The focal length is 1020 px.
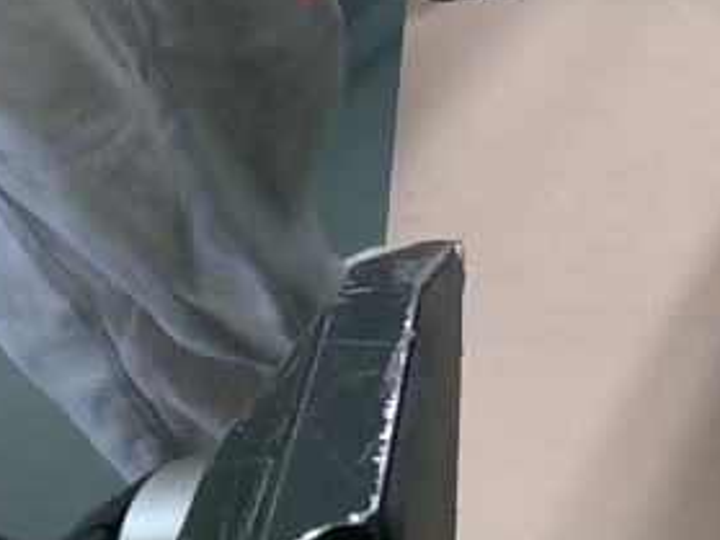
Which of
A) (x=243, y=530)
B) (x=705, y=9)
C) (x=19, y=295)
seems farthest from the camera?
(x=19, y=295)

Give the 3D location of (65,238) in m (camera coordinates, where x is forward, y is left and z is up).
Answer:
(0.758, 0.202, 0.023)

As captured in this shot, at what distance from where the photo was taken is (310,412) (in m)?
0.069

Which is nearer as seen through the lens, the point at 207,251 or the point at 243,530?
the point at 243,530

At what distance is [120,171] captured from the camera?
0.732 meters

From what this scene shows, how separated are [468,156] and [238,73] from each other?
23.91 inches

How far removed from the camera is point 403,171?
11.54 inches

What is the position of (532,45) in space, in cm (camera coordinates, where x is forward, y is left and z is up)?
(31.6, -5.5, 7.1)

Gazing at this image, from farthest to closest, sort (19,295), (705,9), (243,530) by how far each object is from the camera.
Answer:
(19,295)
(705,9)
(243,530)

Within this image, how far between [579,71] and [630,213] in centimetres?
6.3

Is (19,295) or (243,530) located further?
(19,295)

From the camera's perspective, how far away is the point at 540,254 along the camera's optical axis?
0.258 m

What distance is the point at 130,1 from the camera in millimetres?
734

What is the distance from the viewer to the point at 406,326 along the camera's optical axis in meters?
0.077

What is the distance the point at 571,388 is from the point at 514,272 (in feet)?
0.129

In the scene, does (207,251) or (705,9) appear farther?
(207,251)

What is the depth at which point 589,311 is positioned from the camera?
0.792 feet

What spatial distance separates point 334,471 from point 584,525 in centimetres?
15.5

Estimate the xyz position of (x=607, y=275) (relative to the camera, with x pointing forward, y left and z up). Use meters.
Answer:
(0.246, -0.061, -0.001)

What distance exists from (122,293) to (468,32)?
0.548 metres

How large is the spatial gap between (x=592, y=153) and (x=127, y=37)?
1.729 feet

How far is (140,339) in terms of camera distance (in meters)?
0.858

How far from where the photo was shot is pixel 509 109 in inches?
11.77
